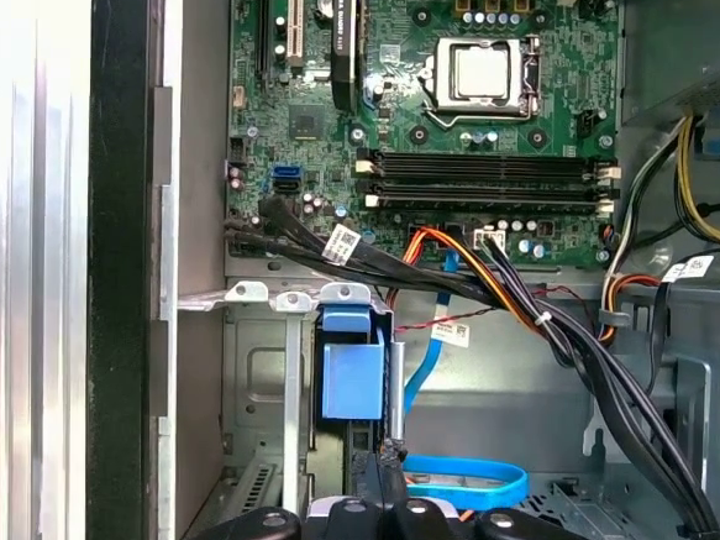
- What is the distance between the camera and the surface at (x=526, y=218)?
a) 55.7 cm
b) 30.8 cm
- b
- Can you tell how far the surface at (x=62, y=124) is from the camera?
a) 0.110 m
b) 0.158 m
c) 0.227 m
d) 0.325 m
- d
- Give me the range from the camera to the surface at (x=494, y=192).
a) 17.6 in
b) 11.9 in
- b
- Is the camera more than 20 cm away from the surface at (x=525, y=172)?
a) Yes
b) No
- a
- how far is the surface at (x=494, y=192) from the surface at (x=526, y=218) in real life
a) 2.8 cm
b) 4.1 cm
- a
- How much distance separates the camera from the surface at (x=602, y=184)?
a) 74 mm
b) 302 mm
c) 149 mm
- b
